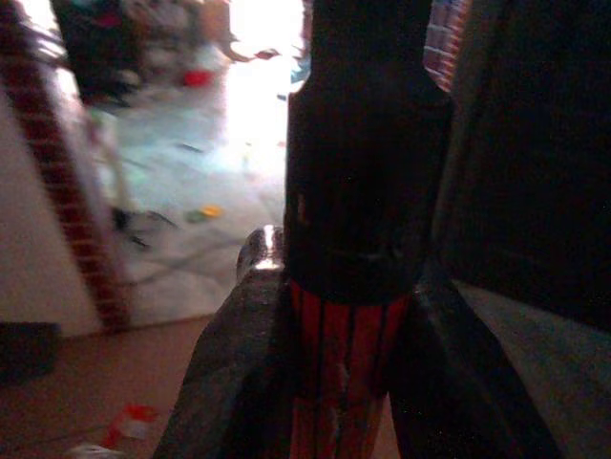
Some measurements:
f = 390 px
closer to camera: the surface at 298,427 or the surface at 207,382?
Answer:
The surface at 207,382.
closer to camera: the surface at 550,99 or the surface at 284,314?
Answer:
The surface at 284,314.
closer to camera: the surface at 88,282 or the surface at 320,394?
Answer:
The surface at 320,394.
the depth at the surface at 457,54?
Answer:
About 0.923 meters.
How far would I have to move to get from the surface at 320,394 to the surface at 550,99 in a straight line?
Answer:
About 1.067 meters.
Could you tell me how far apart the surface at 88,282 and the surface at 457,54 really are?
Answer:
About 1.070 meters.
